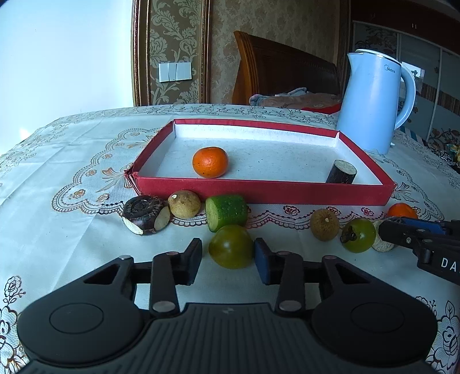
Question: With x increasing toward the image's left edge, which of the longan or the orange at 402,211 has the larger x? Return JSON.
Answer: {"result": "the longan"}

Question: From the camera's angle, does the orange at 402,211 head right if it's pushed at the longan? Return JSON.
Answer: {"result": "no"}

